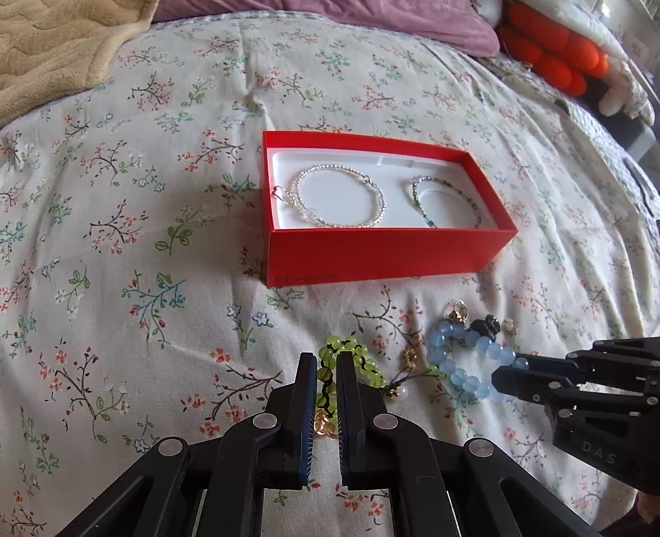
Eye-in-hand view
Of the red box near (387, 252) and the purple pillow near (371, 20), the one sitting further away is the purple pillow.
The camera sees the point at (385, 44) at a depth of 0.365 metres.
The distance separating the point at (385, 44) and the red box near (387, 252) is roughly 0.397 metres.
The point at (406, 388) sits 0.180 metres from the camera.
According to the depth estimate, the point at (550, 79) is 0.556 metres from the camera.
